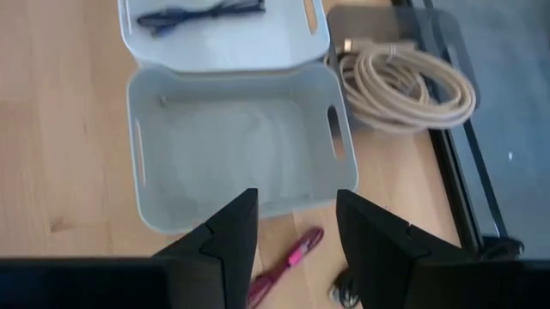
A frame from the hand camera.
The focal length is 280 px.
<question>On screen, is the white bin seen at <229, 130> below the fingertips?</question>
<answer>No.</answer>
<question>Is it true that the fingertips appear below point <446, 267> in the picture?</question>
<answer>No.</answer>
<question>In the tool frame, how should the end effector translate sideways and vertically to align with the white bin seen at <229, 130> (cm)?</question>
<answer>You'd move 6.0 centimetres left and 3.2 centimetres down.</answer>
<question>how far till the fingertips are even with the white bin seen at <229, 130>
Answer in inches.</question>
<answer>About 8.5 inches, forward only.</answer>
